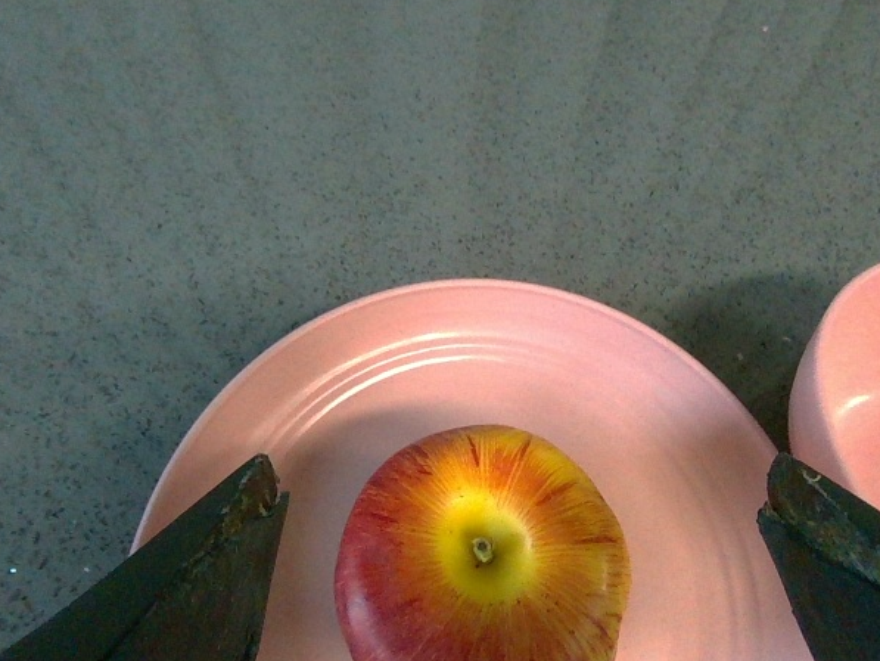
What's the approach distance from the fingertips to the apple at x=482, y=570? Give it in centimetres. 0.6 centimetres.
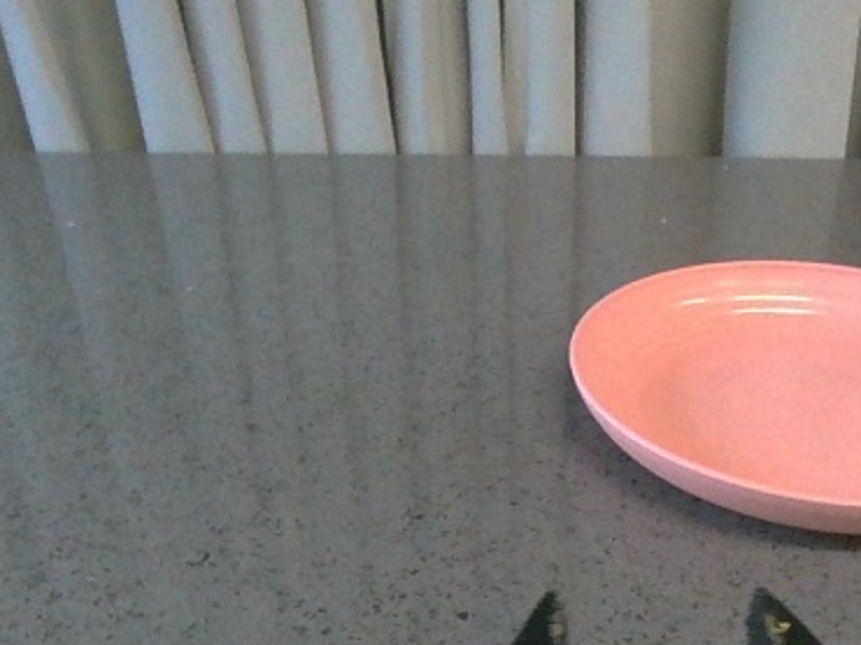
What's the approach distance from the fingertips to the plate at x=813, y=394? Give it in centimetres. 25.3 centimetres.
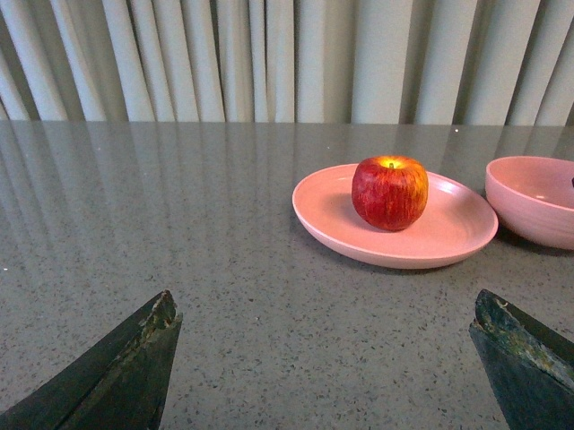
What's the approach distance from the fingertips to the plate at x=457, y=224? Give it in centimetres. 23.0 centimetres.
